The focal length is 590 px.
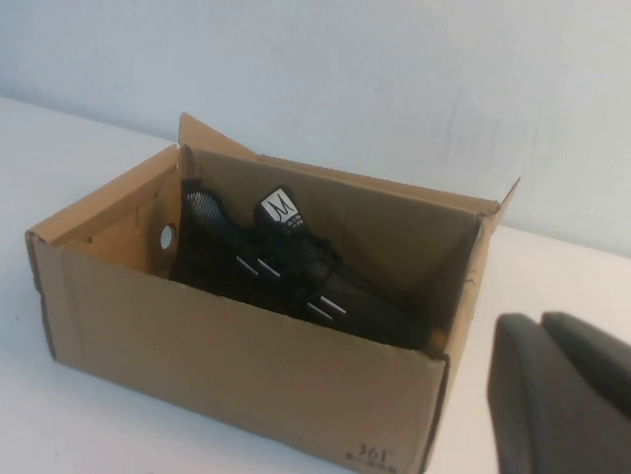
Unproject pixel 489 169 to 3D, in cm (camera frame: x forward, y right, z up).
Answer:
(76.6, 23.5, 9.5)

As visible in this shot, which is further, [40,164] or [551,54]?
[40,164]

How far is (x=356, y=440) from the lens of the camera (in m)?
0.42

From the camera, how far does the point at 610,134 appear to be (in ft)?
2.25

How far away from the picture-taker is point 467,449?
0.46 m

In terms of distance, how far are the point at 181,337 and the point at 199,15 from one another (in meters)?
0.57

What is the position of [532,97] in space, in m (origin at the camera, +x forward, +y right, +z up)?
(0.704, 0.266, 0.172)

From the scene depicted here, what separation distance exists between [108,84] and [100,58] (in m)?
0.04

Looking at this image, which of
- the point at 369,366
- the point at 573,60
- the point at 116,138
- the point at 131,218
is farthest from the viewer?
the point at 116,138

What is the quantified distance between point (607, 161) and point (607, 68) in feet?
0.35

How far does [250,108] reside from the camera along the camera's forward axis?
87.2 centimetres

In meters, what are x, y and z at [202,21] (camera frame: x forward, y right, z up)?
(0.840, -0.147, 0.312)

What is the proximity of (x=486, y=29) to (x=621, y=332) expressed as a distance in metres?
0.36

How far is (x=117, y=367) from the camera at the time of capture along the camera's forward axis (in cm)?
47.8

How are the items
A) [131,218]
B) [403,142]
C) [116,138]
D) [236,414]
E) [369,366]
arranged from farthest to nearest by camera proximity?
[116,138] > [403,142] > [131,218] > [236,414] > [369,366]

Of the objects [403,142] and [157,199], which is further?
[403,142]

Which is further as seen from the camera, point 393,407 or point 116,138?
point 116,138

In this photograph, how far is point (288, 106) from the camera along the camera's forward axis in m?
0.84

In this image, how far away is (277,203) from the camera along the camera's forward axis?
54.1 centimetres

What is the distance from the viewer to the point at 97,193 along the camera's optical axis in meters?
0.52

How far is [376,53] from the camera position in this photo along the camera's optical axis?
757mm

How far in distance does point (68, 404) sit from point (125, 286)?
0.12 metres

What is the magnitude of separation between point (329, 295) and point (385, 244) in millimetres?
90
